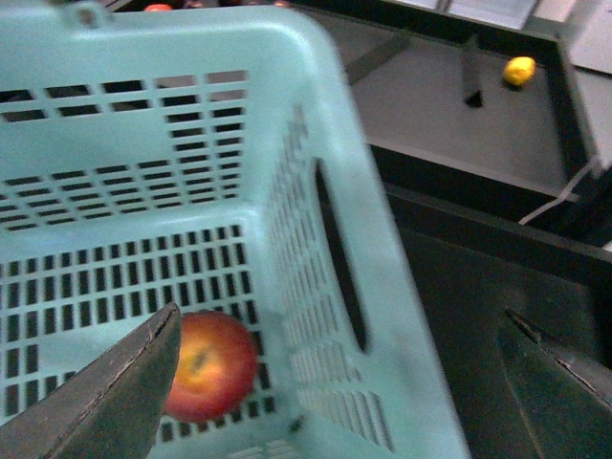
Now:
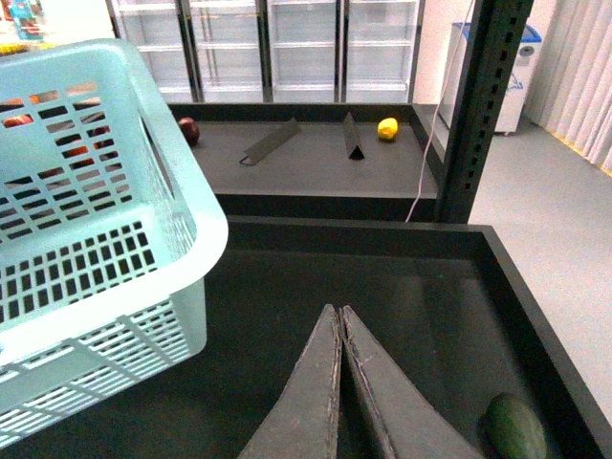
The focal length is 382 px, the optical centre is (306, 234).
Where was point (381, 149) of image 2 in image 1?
[503, 97]
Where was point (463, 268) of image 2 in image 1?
[577, 295]
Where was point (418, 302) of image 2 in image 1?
hidden
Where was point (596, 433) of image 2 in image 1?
out of view
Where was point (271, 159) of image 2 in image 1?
[371, 81]
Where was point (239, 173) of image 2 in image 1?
hidden
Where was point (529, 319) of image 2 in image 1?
out of view
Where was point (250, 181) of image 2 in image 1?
hidden
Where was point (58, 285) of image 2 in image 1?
[157, 291]
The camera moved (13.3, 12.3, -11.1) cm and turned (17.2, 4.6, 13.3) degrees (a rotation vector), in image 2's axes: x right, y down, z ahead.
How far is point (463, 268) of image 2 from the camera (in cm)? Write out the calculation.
Match in image 1: (577, 295)
Lens distortion: small
Corrected for the turn = (577, 295) rotated by (-17.2, -4.6, -13.3) degrees = (570, 349)
Disparity in x = 570 - 463 = 107 px
Pixels from centre = 570 - 306 = 264 px
Depth = (focal length * move right - pixels from centre * move ahead) / disparity = (382 * 13.3 - 264 * (-11.1)) / 107 = (5080.6 - (-2930.4)) / 107 = 8011 / 107 = 74.9 cm
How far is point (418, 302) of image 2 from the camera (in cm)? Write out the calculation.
Match in image 1: hidden, so can't triangulate
Depth ≈ 66.9 cm
